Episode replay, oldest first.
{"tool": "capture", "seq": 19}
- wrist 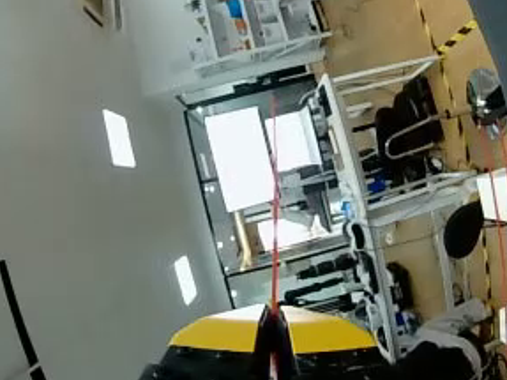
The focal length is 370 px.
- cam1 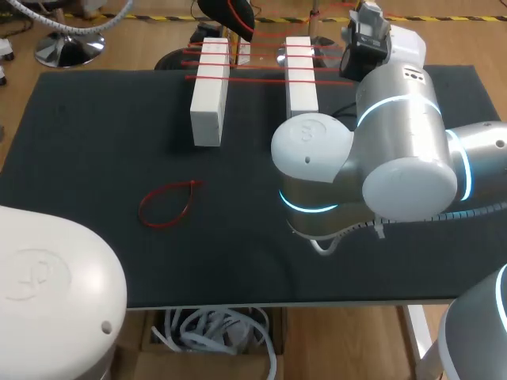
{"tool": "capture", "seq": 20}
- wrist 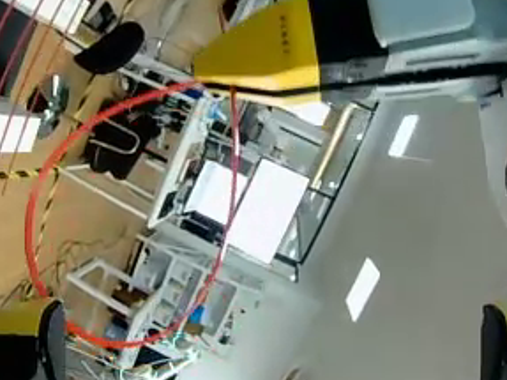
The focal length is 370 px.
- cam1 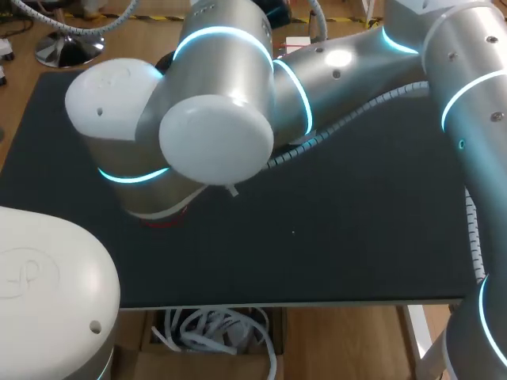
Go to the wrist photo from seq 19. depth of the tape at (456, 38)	1.67 m
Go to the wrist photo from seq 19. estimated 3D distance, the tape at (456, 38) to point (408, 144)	0.80 m
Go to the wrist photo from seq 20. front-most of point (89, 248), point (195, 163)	Point (195, 163)
